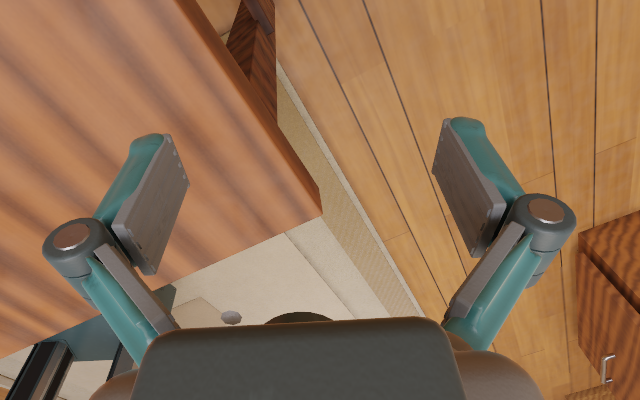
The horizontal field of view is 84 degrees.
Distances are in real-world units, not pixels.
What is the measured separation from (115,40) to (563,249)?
1752 mm

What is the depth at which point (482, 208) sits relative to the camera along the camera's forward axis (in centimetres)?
10.1

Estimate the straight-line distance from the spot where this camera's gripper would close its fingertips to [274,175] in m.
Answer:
0.11

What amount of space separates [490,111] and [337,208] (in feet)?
1.79

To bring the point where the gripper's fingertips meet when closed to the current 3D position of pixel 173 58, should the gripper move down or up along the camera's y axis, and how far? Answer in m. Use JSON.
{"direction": "up", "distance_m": 0.057}

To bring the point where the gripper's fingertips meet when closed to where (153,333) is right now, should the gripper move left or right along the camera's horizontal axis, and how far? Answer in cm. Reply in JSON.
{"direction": "left", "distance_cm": 3.2}

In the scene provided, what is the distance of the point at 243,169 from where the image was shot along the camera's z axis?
0.24 metres

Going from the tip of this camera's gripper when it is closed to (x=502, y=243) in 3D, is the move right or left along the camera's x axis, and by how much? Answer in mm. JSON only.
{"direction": "right", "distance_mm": 48}

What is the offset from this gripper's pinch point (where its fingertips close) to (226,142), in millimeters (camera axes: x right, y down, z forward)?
(-54, -18, 89)

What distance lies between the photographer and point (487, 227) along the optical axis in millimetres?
101

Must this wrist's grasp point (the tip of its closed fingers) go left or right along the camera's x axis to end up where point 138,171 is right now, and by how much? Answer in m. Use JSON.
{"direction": "left", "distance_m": 0.052}

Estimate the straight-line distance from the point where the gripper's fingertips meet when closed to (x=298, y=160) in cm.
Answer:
13.5

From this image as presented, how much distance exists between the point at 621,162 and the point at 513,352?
1.30 metres

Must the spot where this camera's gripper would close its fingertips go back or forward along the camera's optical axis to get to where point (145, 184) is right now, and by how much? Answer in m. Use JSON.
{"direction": "back", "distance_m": 0.027}

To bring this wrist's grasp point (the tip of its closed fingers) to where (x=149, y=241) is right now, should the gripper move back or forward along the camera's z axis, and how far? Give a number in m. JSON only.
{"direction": "back", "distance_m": 0.027}

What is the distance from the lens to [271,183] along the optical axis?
0.25 metres

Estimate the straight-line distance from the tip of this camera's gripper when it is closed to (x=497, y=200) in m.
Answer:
0.07

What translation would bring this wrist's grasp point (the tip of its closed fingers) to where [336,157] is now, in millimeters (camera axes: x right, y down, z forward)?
(55, -112, 959)

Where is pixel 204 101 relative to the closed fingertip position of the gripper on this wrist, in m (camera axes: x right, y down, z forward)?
(-0.062, -0.039, 0.071)

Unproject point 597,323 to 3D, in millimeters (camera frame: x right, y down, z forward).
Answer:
(1179, 525, 1520)
